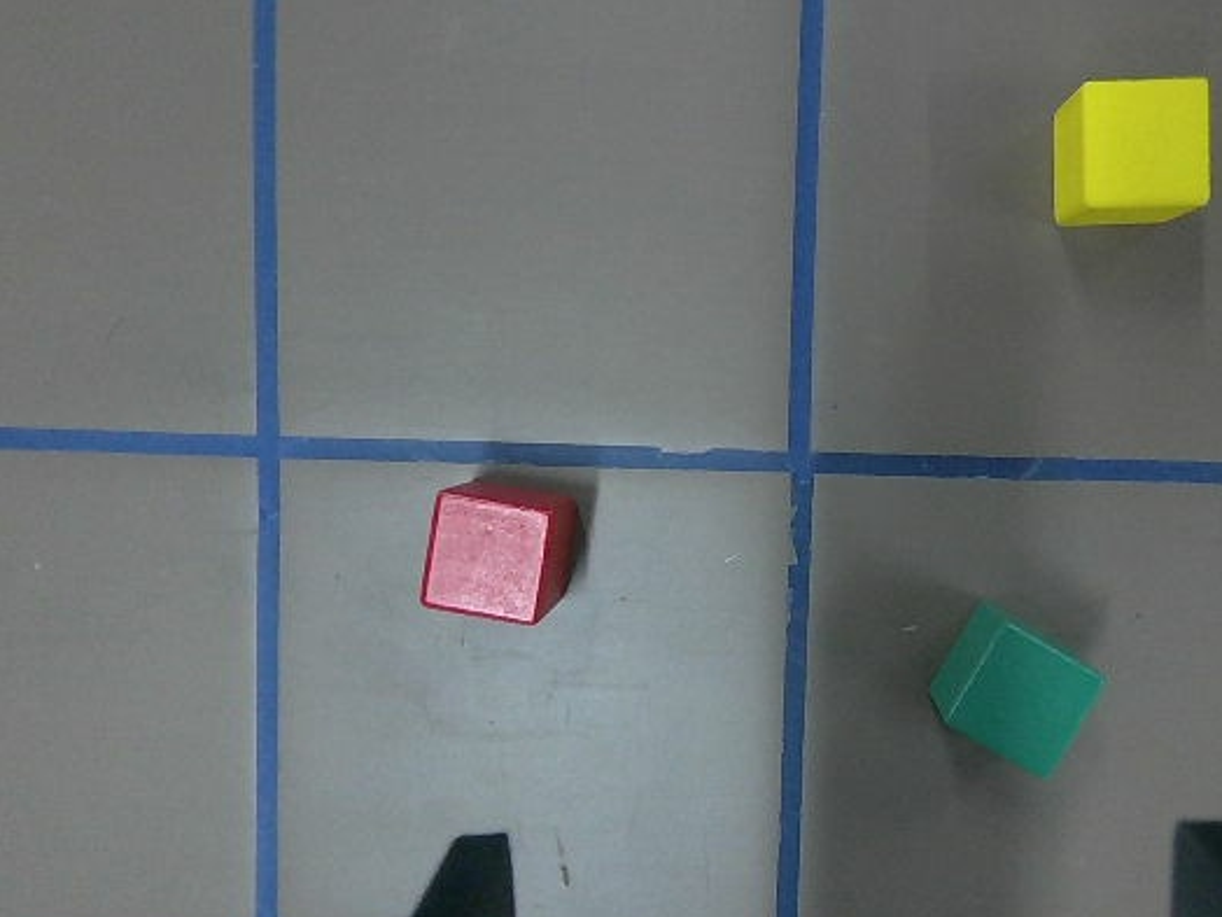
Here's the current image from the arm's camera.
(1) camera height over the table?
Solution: 48.6 cm
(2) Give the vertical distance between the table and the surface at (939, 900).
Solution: 0.0 cm
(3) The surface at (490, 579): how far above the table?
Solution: 5.0 cm
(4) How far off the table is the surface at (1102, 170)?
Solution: 4.6 cm
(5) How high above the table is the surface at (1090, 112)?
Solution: 4.6 cm
